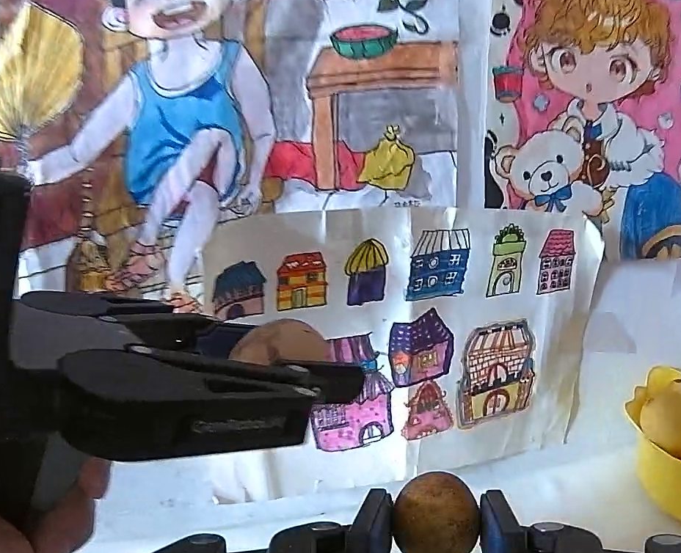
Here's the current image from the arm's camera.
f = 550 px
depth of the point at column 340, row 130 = 41.6 centimetres.
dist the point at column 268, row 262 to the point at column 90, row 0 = 25.9 centimetres.
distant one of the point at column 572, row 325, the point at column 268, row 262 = The point at column 572, row 325.
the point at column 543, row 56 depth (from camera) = 42.4 centimetres.
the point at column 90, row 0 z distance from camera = 35.1 centimetres.
